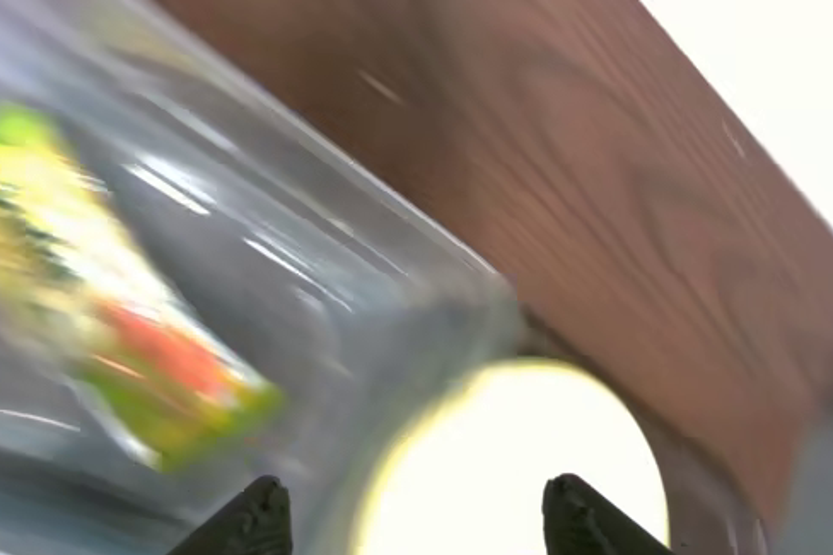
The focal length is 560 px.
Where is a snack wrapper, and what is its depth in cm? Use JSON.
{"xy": [75, 282], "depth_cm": 20.1}
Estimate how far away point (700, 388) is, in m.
0.354
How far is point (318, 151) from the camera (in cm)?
24.4
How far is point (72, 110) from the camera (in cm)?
20.3
